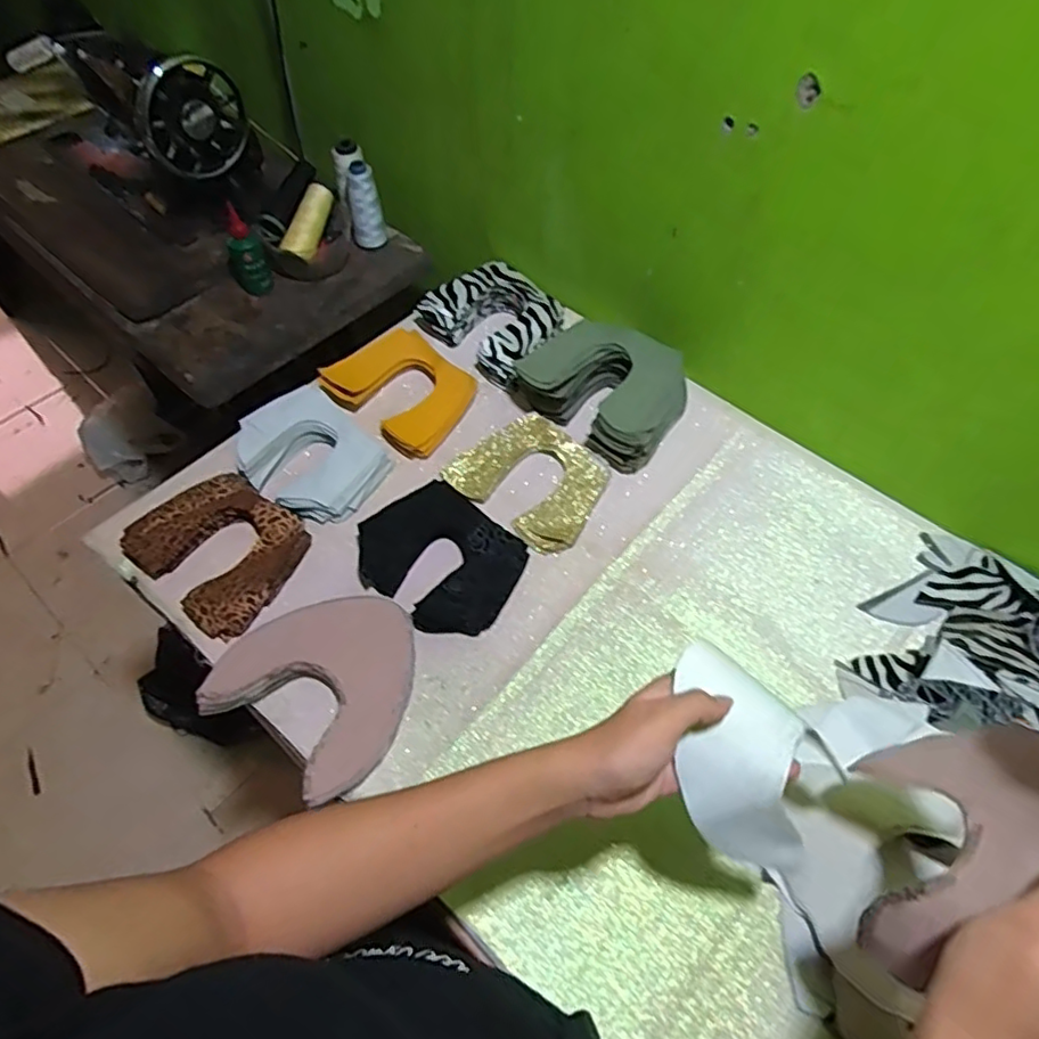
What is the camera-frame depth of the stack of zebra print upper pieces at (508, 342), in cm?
84.2
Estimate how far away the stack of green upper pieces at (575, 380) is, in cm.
76.5
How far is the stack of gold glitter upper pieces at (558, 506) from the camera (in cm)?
73.2
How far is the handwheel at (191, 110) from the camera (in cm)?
83.6
